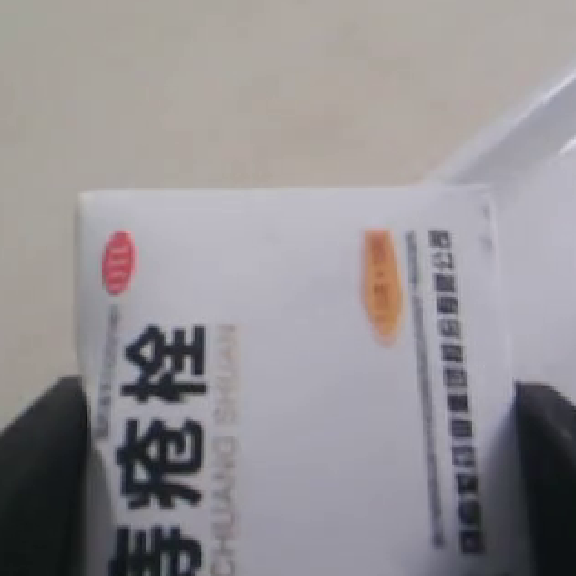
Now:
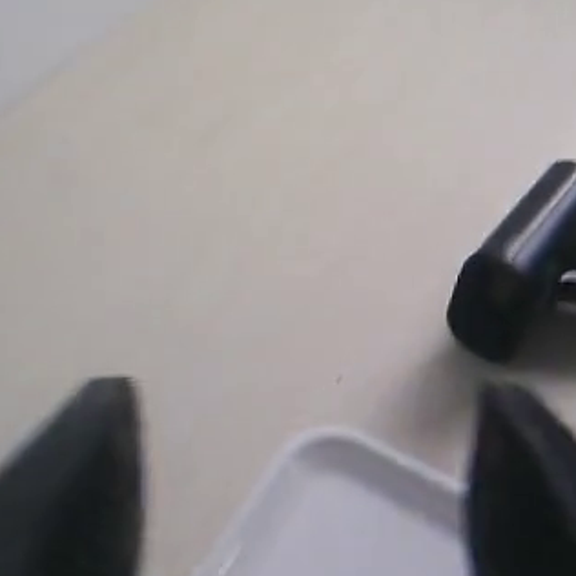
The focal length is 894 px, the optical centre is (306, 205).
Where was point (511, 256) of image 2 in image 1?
out of view
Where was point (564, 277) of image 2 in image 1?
out of view
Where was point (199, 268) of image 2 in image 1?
out of view
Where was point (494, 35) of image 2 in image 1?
out of view
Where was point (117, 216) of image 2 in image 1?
out of view
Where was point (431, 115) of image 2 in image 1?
out of view
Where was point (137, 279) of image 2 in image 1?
out of view
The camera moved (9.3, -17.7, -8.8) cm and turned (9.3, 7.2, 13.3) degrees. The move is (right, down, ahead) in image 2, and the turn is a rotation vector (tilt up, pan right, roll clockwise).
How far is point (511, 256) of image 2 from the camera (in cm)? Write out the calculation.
Match in image 1: out of view, so can't triangulate
Depth by eye: about 41.9 cm
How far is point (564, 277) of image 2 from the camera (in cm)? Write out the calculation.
Match in image 1: out of view, so can't triangulate
Depth by eye: about 46.1 cm
